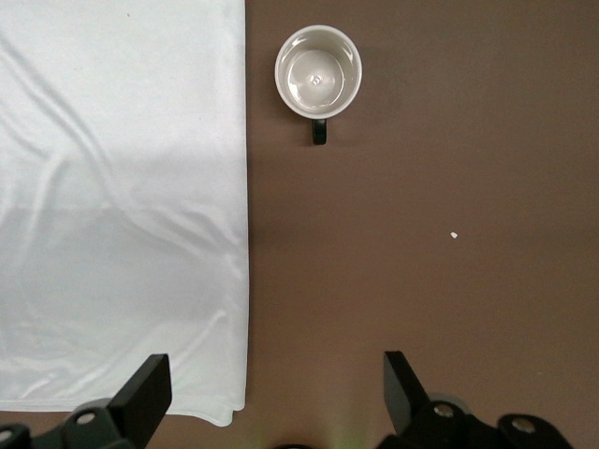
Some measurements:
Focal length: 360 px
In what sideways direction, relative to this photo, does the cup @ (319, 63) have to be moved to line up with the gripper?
Left.
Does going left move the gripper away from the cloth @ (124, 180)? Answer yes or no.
No.
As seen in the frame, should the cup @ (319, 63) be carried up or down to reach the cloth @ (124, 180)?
Down.
